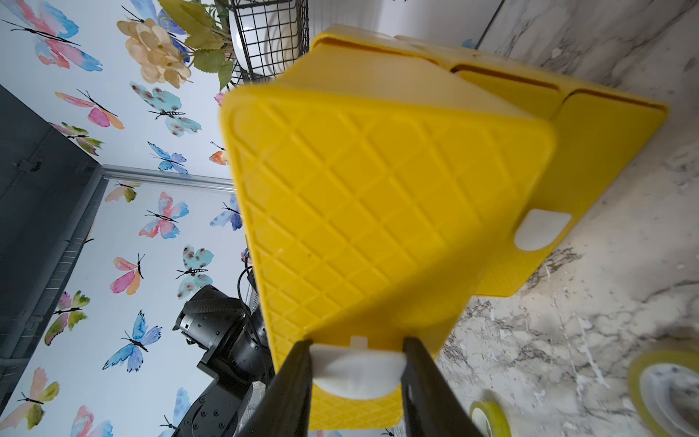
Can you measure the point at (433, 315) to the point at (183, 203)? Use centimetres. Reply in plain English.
Straight line: 93.0 centimetres.

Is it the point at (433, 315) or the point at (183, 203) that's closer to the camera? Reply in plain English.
The point at (433, 315) is closer to the camera.

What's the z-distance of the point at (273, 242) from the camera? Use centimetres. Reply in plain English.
Close to 6.5 centimetres.

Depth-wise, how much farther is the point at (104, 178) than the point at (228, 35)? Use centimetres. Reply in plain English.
by 48.6 centimetres

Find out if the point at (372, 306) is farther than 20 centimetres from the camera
No

